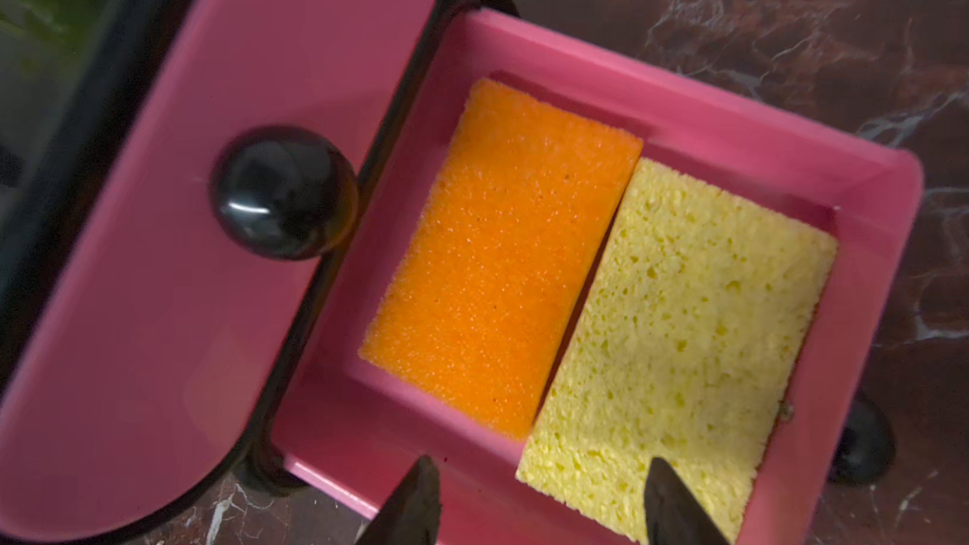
Question: Would it be correct to say the black knob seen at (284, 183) sits farther from the lens than the yellow sponge?
Answer: no

Question: To measure how far the black knob is from the gripper, holding the tape's zero end at the black knob, which way would the tape run as seen from the camera, right or left?
Answer: right

Question: After rotating the photo 90 degrees clockwise, is the yellow sponge lower or higher than the black knob?
Answer: lower

Question: If a flash went off at the camera, which object would its light reach last, the yellow sponge or the black knob?
Answer: the yellow sponge

Question: Would tapping the yellow sponge from the left move it closer to the middle of the image?
Answer: no

